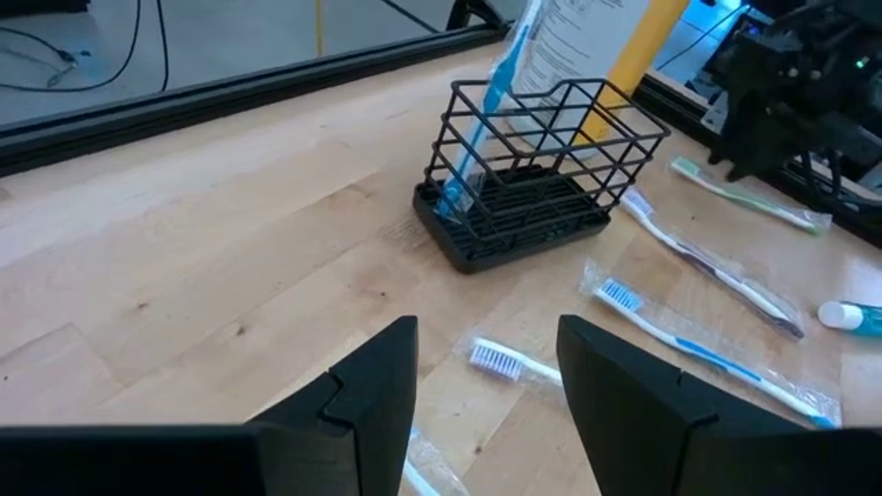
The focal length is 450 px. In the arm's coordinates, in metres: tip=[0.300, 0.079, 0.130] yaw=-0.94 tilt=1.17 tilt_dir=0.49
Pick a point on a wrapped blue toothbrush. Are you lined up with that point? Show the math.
Wrapped blue toothbrush: at (496, 90)
Spot straight below the gripper: below the picture
Offset right in the picture ~ 0.031 m
Offset up in the picture ~ 0.203 m
Picture right, in the arm's axes = (cos(yaw), sin(yaw)) = (cos(-0.94), sin(-0.94)) = (0.590, -0.808)
Picture up, in the arm's axes = (-sin(yaw), cos(yaw)) = (0.808, 0.590)
Move = offset right * picture right + offset up * picture up = 0.031 * (0.590, -0.808) + 0.203 * (0.808, 0.590) = (0.182, 0.095) m
New position = tip + move = (0.300, 0.079) + (0.182, 0.095) = (0.482, 0.174) m
Distance to move = sqrt(0.182**2 + 0.095**2) = 0.205 m
Lined up (within 0.02 m)? 0.205 >= 0.02, so no
